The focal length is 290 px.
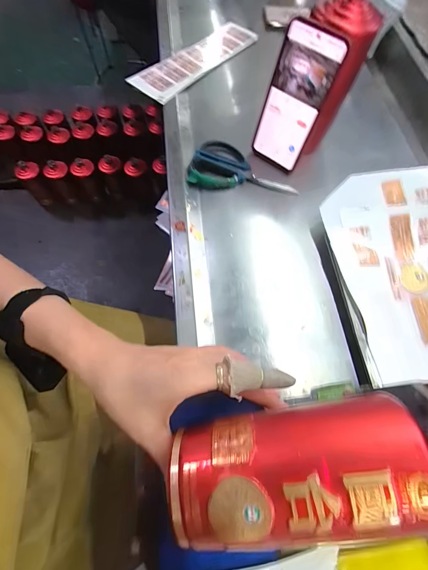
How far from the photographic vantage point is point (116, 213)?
112.2 centimetres

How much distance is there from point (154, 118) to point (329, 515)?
123.7 cm

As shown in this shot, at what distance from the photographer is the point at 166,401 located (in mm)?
221

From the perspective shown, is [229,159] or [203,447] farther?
[229,159]

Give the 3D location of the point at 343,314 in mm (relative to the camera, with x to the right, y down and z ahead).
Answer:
(163, 38, 362)

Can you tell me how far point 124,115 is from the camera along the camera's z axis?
3.558 ft

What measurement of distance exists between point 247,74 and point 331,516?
1.219m

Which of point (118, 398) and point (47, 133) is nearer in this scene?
point (118, 398)

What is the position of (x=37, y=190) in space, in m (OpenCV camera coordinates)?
(-0.660, -0.355, 1.073)

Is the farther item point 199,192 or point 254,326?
point 199,192

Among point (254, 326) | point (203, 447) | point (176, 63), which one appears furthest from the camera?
point (176, 63)

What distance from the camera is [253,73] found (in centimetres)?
100.3

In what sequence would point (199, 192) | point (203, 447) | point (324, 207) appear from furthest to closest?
point (199, 192) → point (324, 207) → point (203, 447)

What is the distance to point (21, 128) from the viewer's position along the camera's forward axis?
1.063 meters

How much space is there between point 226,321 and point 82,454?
23.7cm

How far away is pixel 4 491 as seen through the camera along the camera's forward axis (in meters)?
0.171

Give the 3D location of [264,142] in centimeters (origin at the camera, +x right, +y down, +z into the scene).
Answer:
(7.7, -22.1, 44.3)

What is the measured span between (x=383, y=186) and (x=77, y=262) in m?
0.952

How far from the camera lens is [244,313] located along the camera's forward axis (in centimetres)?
35.0

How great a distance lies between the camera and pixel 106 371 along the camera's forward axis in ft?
0.738

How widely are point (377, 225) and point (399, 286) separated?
0.286ft

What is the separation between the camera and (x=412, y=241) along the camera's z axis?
39.0 centimetres

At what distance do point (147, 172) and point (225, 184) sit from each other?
0.704 meters
